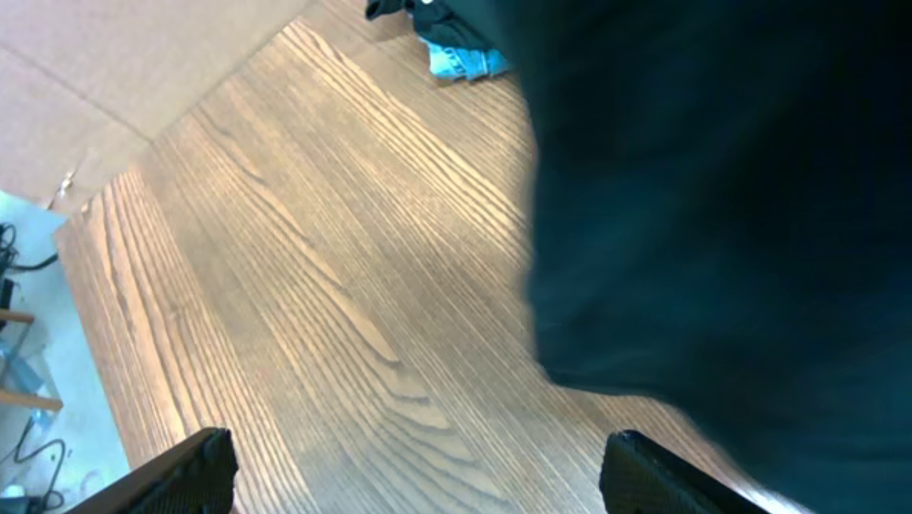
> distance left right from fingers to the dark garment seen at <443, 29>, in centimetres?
2.2 cm to the right
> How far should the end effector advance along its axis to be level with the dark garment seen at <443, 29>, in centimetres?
44.1 cm
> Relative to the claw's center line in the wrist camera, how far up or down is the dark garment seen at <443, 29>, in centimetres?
8.6 cm up
